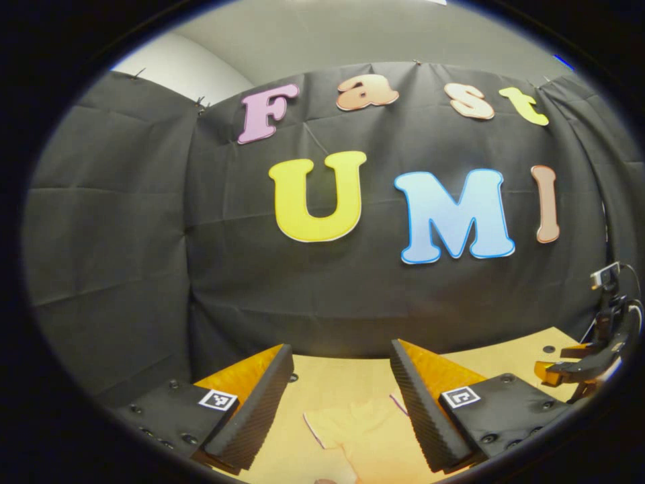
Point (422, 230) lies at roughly 0.63m from the camera.
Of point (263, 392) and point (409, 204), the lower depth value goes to point (263, 392).
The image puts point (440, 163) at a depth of 0.63m.
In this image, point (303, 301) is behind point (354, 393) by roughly 0.27m.
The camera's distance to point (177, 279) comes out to 0.87m.
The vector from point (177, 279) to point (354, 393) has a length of 0.94m.
